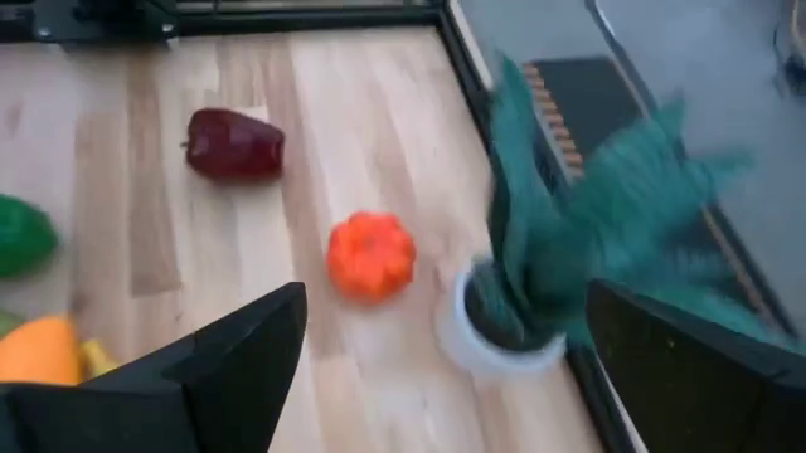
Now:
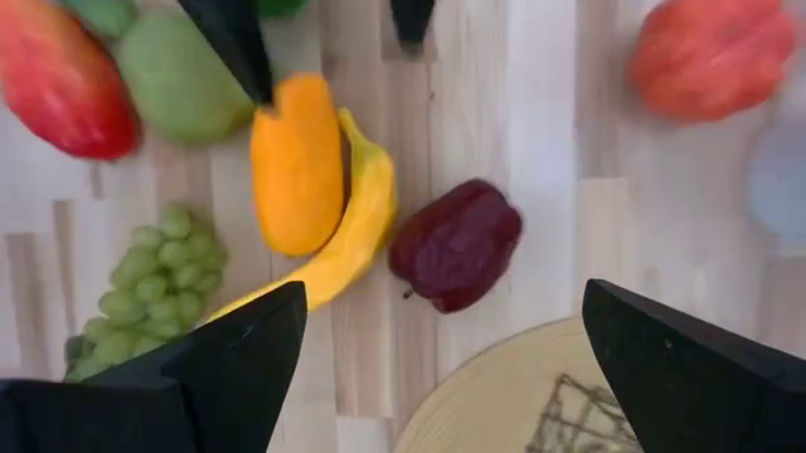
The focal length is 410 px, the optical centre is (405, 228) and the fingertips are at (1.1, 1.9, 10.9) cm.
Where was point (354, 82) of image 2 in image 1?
[103, 315]
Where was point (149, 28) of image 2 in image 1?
out of view
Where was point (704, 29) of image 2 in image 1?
[346, 244]
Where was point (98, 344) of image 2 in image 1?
out of view
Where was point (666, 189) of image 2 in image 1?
[384, 355]
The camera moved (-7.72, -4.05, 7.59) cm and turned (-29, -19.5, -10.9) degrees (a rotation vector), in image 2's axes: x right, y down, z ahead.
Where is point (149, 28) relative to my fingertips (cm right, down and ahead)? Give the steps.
Match in image 1: out of view, so can't triangulate
Estimated depth ≈ 25.1 cm
Right of the camera ≈ -15.9 cm
Down from the camera ≈ -12.4 cm
From the fingertips = (right, down, depth) - fingertips = (-15.9, -12.4, 25.1) - (1.1, 1.9, 10.9) = (-17.0, -14.3, 14.2) cm
Between the fingers? no
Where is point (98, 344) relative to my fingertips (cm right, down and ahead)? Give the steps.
Match in image 1: out of view, so can't triangulate
Estimated depth ≈ 25.9 cm
Right of the camera ≈ -19.6 cm
Down from the camera ≈ 7.4 cm
From the fingertips = (right, down, depth) - fingertips = (-19.6, 7.4, 25.9) - (1.1, 1.9, 10.9) = (-20.7, 5.5, 15.0) cm
Between the fingers? no
